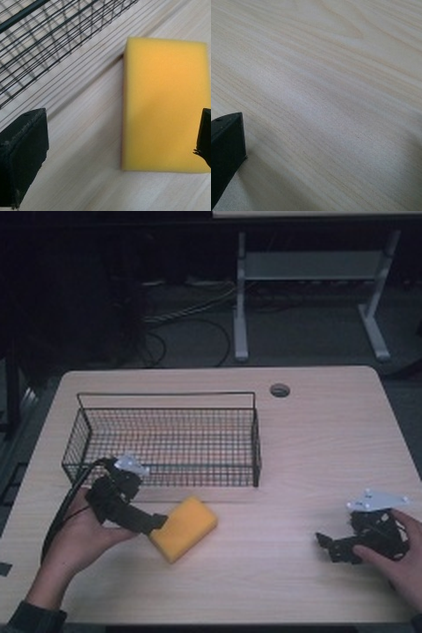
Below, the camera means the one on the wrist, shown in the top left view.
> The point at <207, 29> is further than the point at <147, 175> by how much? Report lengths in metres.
roughly 0.041 meters
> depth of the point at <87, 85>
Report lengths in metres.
roughly 0.179 meters
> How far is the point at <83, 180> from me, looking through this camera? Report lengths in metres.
roughly 0.159 meters
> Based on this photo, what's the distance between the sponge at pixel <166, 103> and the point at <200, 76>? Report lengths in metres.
roughly 0.040 meters
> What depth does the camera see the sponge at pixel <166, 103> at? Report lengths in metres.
roughly 0.150 meters
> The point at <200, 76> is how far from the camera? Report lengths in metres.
roughly 0.158 meters
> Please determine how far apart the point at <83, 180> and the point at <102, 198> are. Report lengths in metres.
roughly 0.021 meters
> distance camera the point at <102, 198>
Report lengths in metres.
roughly 0.157 meters
